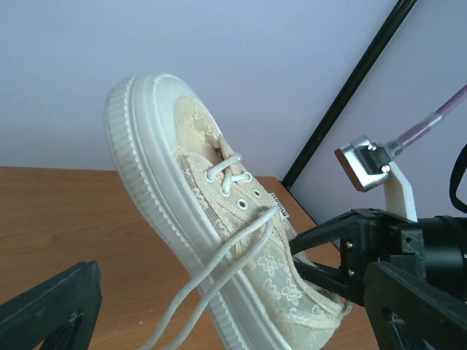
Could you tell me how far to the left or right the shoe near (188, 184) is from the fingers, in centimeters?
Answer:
2.7 centimeters left
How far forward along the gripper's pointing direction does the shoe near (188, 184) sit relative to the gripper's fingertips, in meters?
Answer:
approx. 0.085 meters
